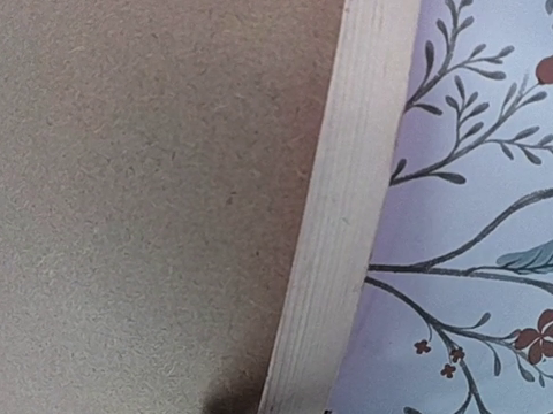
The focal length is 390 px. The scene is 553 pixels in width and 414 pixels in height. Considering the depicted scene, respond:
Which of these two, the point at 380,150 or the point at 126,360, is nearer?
the point at 380,150

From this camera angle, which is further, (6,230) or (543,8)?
(6,230)

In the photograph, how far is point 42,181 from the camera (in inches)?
3.67

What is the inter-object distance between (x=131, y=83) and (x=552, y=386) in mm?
138

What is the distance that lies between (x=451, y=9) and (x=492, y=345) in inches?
3.32

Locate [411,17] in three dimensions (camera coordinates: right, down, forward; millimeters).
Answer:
(27, -38, 70)

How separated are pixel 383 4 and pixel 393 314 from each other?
0.231 feet

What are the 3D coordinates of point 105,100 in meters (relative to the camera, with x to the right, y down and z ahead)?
(-0.042, -0.027, 0.088)

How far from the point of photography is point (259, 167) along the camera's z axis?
84 millimetres

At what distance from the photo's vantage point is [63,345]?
0.323ft

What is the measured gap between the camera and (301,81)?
0.08 m

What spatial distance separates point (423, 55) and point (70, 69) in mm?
88

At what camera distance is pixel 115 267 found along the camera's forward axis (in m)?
0.09

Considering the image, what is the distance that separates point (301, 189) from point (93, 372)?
0.08m

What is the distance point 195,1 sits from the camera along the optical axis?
0.08m

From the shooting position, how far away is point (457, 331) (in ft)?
0.29

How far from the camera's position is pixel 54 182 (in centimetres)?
9.3

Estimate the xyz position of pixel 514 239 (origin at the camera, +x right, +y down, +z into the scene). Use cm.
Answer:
(5.8, 0.7, 8.4)

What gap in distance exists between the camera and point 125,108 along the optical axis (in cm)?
8.7
